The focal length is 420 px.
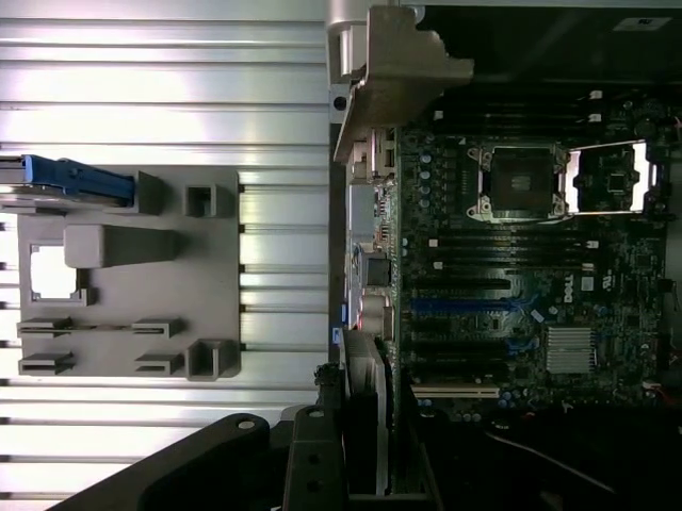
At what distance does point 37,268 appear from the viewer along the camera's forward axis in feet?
1.305

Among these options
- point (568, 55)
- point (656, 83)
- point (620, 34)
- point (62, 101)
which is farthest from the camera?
point (62, 101)

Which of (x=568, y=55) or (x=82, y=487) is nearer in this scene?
(x=568, y=55)

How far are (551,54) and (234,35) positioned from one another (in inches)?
11.26

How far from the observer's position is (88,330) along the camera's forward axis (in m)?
0.401

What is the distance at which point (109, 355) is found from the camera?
41.7 centimetres

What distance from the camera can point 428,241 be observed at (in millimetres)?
391

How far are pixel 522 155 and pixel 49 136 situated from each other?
0.464m

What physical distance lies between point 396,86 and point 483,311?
33.7 cm

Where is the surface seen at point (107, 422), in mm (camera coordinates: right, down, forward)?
(-240, 167, 429)

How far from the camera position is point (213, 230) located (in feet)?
1.353

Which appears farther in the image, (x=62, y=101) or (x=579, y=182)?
(x=62, y=101)

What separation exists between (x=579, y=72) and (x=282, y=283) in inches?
13.02

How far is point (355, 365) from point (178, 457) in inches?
2.43

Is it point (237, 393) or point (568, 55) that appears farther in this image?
point (237, 393)

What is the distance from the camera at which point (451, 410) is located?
403mm

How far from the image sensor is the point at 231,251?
41.3cm

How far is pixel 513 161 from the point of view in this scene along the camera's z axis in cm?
39.1

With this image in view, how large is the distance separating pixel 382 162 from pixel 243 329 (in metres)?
0.326

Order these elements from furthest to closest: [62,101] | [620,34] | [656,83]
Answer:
1. [62,101]
2. [656,83]
3. [620,34]

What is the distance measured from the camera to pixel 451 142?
1.285ft

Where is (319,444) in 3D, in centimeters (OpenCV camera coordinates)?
(-0.5, 4.0, 9.2)

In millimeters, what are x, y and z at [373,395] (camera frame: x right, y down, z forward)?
(10, 40, 124)
